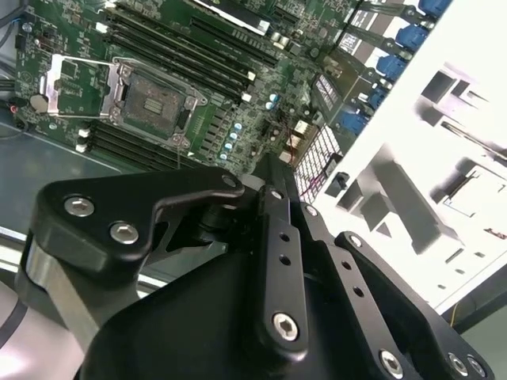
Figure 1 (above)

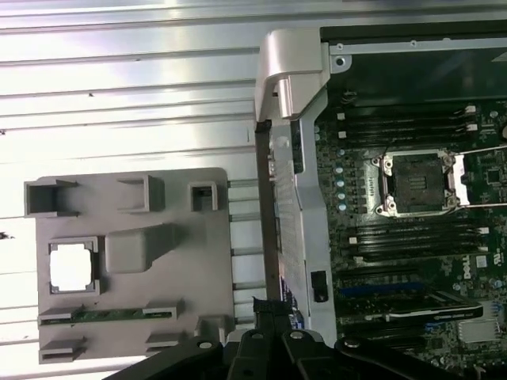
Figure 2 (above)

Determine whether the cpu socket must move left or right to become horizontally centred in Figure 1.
right

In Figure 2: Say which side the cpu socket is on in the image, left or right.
right

